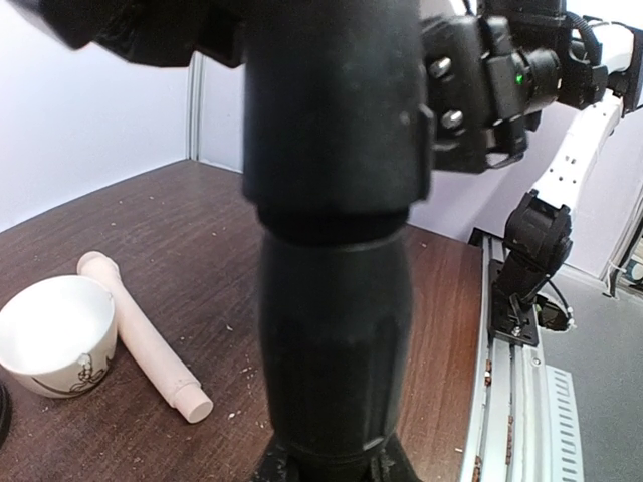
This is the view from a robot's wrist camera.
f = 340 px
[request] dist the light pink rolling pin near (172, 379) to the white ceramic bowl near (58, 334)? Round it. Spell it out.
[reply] thirteen centimetres
